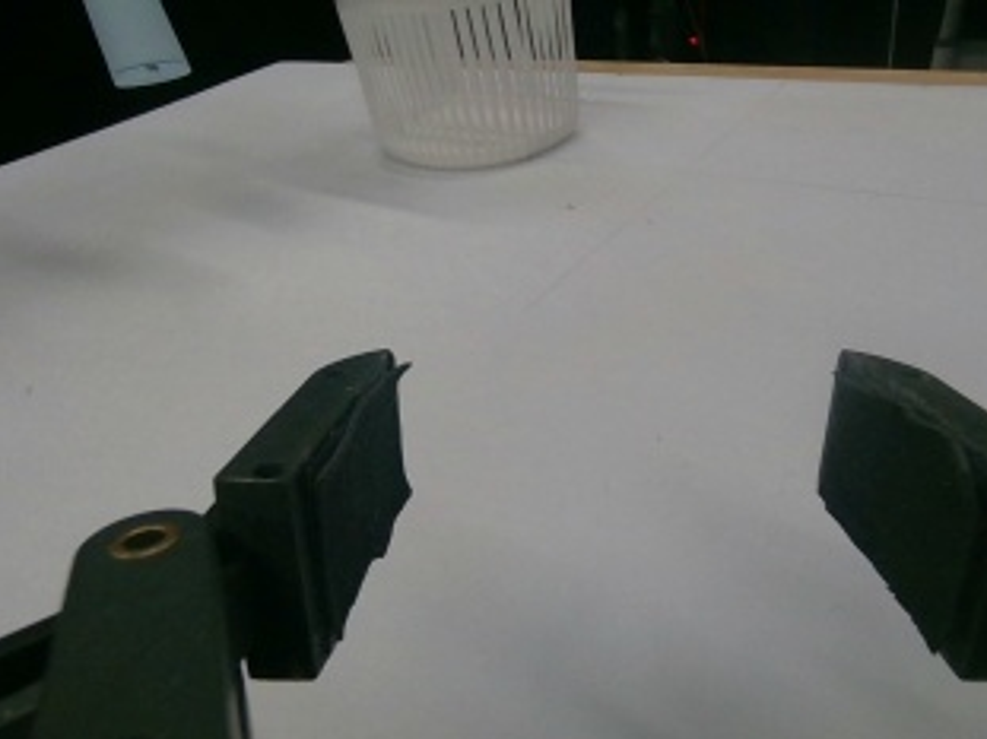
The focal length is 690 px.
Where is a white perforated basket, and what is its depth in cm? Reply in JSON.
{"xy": [468, 65], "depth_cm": 33.4}
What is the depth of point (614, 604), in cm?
15.6
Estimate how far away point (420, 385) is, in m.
0.229
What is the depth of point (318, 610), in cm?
7.3
